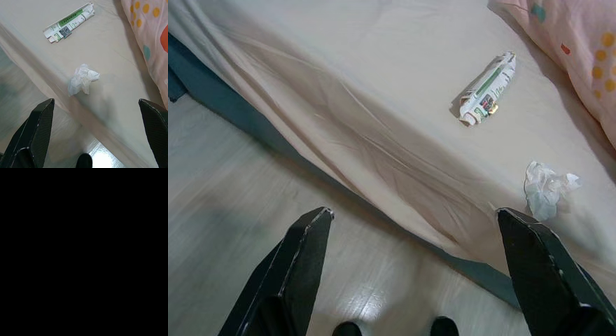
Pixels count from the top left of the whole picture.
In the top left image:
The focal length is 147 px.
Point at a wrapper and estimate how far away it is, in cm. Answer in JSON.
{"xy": [70, 22], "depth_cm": 37.4}
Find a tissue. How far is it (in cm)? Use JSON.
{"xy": [82, 79], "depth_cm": 30.6}
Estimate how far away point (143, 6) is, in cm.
27.0
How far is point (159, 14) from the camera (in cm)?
24.1
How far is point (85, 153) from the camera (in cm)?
66.5
